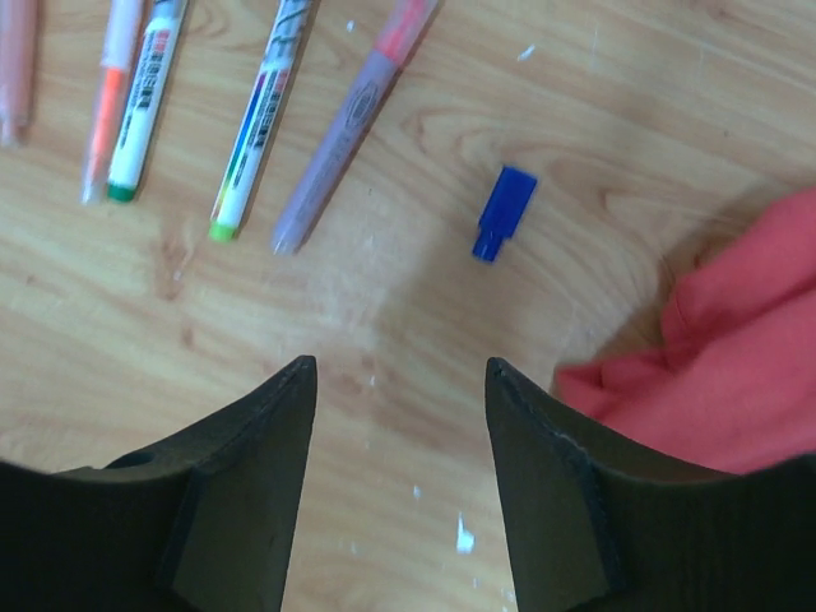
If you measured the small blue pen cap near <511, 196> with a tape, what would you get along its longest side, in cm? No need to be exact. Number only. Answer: 3
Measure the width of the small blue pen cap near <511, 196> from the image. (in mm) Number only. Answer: 13
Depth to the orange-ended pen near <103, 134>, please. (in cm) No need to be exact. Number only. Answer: 19
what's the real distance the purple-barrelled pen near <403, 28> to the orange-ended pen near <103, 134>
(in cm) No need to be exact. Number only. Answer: 12
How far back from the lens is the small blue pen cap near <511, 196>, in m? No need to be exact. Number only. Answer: 0.17
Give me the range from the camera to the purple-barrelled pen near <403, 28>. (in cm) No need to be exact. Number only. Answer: 17
